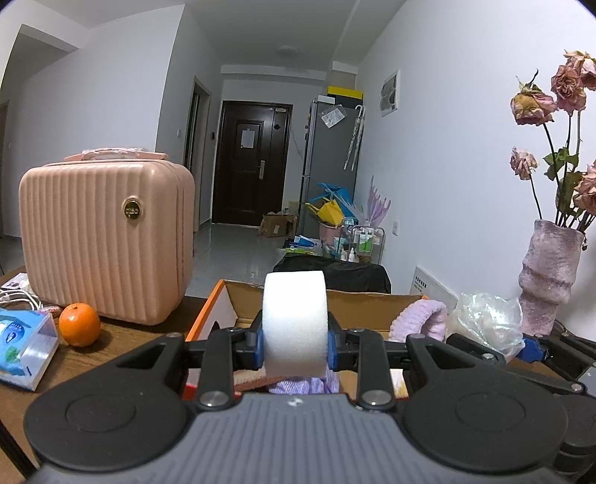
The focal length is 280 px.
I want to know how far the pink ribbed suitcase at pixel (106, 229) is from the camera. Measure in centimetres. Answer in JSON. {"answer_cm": 30.6}
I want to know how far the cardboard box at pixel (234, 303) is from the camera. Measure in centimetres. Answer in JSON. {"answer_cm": 41.6}
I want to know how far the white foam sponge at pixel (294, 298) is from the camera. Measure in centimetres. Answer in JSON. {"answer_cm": 12.6}
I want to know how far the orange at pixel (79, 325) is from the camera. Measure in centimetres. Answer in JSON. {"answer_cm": 26.8}
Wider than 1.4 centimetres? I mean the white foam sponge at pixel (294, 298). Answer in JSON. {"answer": true}
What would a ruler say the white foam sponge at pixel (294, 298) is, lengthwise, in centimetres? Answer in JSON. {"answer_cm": 5.1}
